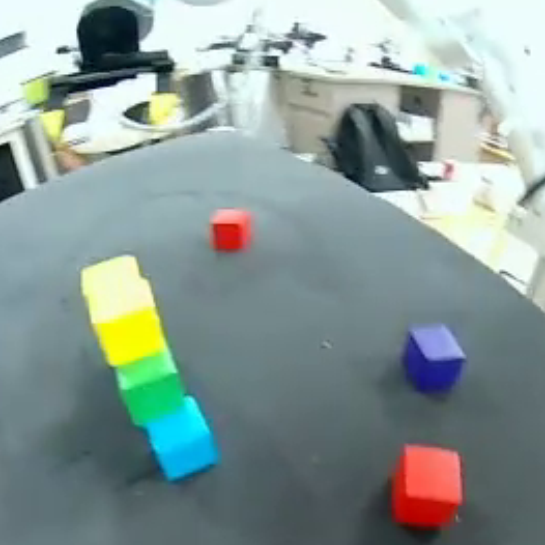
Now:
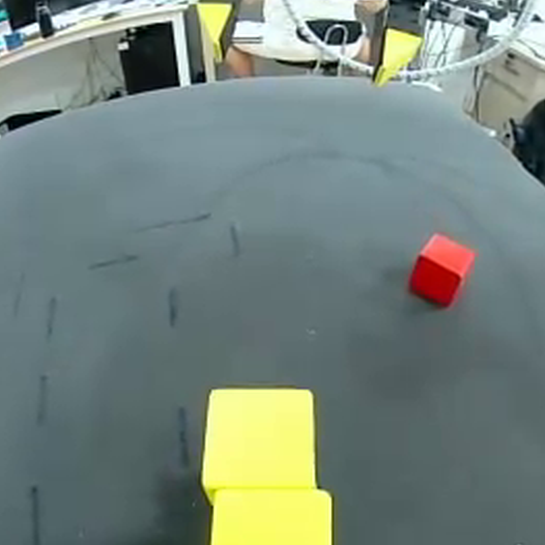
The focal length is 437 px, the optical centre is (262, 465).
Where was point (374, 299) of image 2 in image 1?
[191, 264]
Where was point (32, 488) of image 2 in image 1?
out of view
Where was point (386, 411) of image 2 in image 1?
[211, 312]
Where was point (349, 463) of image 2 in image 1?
[192, 343]
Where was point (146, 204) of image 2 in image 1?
[28, 265]
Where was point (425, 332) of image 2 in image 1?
[229, 268]
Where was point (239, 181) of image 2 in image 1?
[89, 233]
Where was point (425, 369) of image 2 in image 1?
[233, 285]
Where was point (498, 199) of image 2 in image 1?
[277, 184]
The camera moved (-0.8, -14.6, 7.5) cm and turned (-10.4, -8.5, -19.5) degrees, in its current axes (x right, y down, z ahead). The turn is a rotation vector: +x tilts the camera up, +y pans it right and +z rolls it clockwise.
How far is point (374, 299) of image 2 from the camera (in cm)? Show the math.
In image 1: (191, 264)
Lens distortion: too large to triangulate
Depth ≈ 25.4 cm
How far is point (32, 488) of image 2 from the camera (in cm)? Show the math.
In image 1: out of view, so can't triangulate
Depth ≈ 21.1 cm
